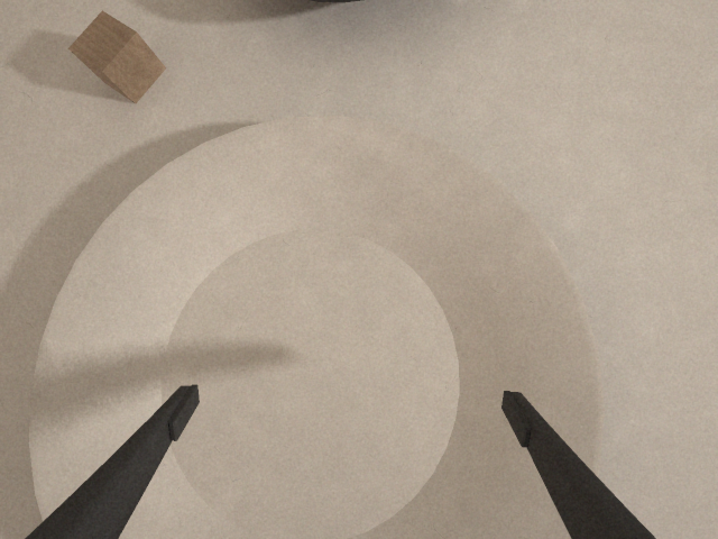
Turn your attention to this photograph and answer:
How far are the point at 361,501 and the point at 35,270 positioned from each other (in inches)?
7.65

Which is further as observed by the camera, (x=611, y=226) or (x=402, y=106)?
(x=402, y=106)

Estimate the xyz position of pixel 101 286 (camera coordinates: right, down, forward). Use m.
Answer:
(-0.115, 0.008, 0.195)

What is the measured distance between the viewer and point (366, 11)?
230 mm

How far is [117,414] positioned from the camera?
186mm

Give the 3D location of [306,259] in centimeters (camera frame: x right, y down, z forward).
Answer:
(-2.4, -0.4, 19.8)

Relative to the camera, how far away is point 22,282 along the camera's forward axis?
0.719 feet

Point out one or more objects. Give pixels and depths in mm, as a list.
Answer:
- cube (118, 56): 213 mm
- plate (320, 343): 188 mm

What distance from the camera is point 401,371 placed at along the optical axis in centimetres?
18.0

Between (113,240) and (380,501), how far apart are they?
0.16 meters

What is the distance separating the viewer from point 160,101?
0.23 metres

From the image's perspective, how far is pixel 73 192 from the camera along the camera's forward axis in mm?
228

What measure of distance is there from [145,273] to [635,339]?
0.21m

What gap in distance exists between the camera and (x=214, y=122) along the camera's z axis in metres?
0.23

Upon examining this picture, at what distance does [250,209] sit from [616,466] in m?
0.18

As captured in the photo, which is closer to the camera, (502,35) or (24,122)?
(502,35)

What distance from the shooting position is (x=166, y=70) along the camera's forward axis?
23.9 centimetres

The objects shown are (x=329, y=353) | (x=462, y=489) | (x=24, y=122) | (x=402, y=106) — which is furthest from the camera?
(x=24, y=122)
